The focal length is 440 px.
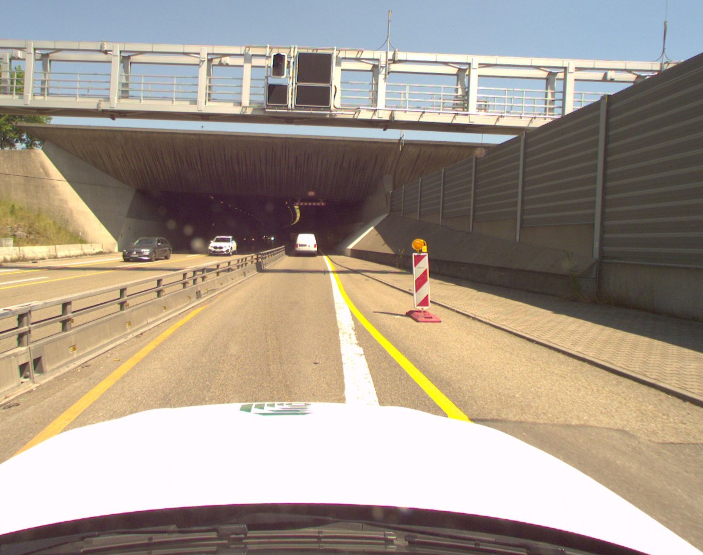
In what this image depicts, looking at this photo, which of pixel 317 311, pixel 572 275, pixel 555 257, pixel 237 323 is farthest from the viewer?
pixel 555 257

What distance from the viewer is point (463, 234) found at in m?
21.3

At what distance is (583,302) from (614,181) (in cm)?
314

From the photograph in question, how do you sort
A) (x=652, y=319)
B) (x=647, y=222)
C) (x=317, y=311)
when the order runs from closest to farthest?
(x=317, y=311), (x=652, y=319), (x=647, y=222)

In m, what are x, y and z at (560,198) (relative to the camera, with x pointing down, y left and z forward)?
(-2.43, -6.17, 14.63)

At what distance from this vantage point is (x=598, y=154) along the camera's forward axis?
13023 millimetres

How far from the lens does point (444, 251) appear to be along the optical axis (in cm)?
2121

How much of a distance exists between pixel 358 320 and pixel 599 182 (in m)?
8.31

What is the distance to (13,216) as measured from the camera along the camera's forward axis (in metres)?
26.6

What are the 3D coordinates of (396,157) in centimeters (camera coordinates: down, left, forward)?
(-963, -337, 3623)

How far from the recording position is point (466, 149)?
36101mm

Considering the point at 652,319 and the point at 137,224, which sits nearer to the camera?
the point at 652,319

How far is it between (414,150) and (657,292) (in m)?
26.8

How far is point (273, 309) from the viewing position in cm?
970

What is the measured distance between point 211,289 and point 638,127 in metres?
11.2

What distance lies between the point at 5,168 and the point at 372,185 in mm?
29701

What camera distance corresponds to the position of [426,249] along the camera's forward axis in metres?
23.2

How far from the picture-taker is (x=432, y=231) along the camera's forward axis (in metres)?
25.0

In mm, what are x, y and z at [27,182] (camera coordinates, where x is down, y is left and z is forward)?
(-7127, 25127, 29648)

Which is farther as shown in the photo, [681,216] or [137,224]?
[137,224]

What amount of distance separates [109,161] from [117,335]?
3488cm

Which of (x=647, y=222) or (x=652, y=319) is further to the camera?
(x=647, y=222)

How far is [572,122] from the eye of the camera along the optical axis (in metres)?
14.1
